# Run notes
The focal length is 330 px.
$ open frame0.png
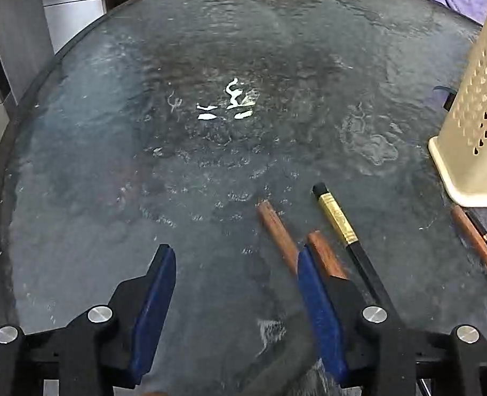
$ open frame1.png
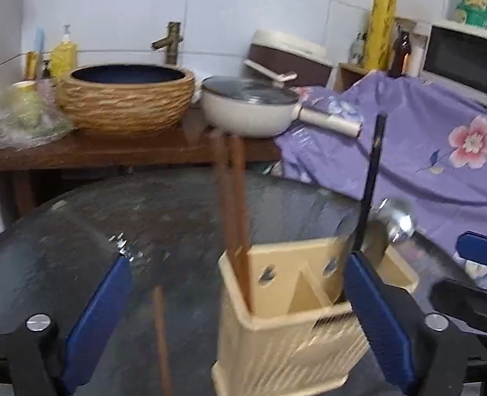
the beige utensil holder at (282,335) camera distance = 19.6 cm
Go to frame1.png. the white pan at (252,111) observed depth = 80.8 cm
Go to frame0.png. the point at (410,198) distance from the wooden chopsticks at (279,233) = 9.3 cm
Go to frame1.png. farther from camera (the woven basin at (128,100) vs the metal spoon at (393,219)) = The woven basin
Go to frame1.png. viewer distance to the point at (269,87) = 90.0 cm
